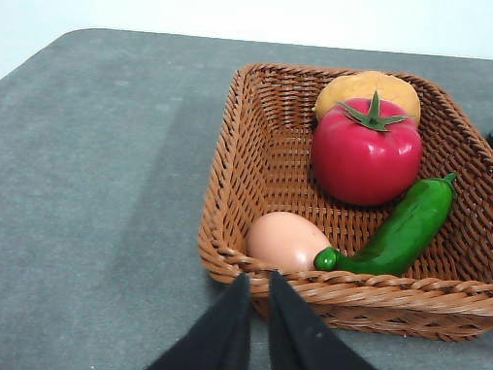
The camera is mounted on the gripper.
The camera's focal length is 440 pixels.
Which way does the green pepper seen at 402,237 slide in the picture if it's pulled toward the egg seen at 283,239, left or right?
left

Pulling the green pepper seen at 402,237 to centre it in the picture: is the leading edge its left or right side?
left

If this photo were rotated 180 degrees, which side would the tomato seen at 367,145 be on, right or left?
left

